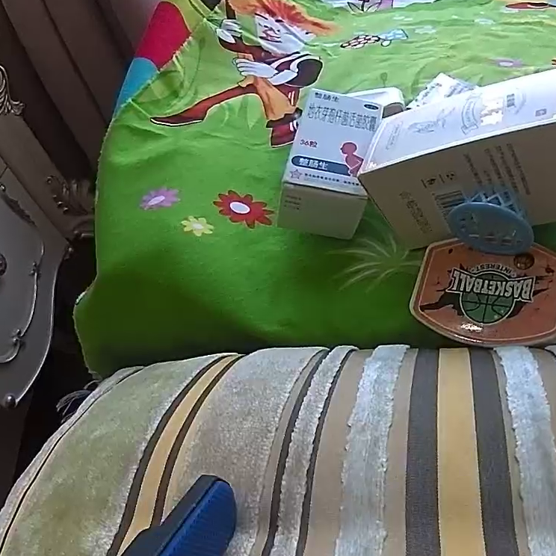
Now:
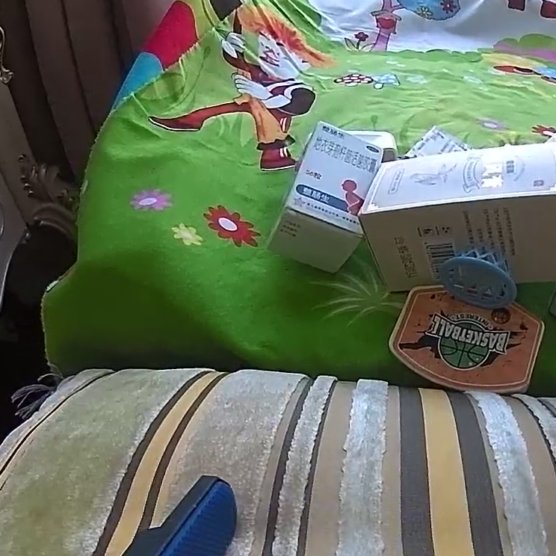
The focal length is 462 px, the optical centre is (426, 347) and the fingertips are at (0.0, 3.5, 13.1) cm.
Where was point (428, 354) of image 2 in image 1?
[450, 312]
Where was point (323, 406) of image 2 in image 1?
[331, 379]
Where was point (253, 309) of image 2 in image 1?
[270, 290]
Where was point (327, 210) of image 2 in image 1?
[326, 177]
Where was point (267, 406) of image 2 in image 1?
[274, 386]
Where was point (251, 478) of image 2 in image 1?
[255, 464]
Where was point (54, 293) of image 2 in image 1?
[83, 304]
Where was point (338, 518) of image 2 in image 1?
[339, 503]
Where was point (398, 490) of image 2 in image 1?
[404, 469]
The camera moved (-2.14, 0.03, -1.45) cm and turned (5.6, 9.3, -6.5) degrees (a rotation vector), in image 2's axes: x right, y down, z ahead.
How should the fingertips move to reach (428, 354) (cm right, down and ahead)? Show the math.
Same point in image 1: (450, 312)
Lens distortion: small
Without the rotation = (450, 312) rotated by (-5.6, -9.3, 6.5) degrees = (376, 356)
Shift in x = 376 − 428 = -52 px
Pixels from centre = 376 − 426 = -50 px
Depth = (focal length × move right − pixels from centre × move ahead) / shift = (462 × (-2.14) − (-50) × (-1.45)) / (-52) = (-988.68 − 72.5) / (-52) = -1061.18 / (-52) = 20.4 cm
Right of the camera = (x − centre x) × depth / focal length = (428 − 426) × 20.4 / 462 = 0.1 cm
Down from the camera = (y − centre y) × depth / focal length = (354 − 347) × 20.4 / 462 = 0.3 cm
From the fingertips = (right, down, depth) − fingertips = (0.1, 0.3, 20.4) − (0.0, 3.5, 13.1) = (0.1, -3.2, 7.3) cm
Between the fingers? no
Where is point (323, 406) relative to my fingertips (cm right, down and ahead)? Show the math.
Same point in image 1: (331, 379)
Lens distortion: small
Without the rotation = (331, 379) rotated by (-5.6, -9.3, 6.5) degrees = (242, 411)
Shift in x = 242 − 323 = -81 px
Pixels from centre = 242 − 426 = -184 px
Depth = (focal length × move right − pixels from centre × move ahead) / shift = (462 × (-2.14) − (-184) × (-1.45)) / (-81) = (-988.68 − 266.8) / (-81) = -1255.48 / (-81) = 15.5 cm
Right of the camera = (x − centre x) × depth / focal length = (323 − 426) × 15.5 / 462 = -3.5 cm
Down from the camera = (y − centre y) × depth / focal length = (406 − 347) × 15.5 / 462 = 2.0 cm
From the fingertips = (right, down, depth) − fingertips = (-3.5, 2.0, 15.5) − (0.0, 3.5, 13.1) = (-3.5, -1.5, 2.4) cm
Between the fingers? no
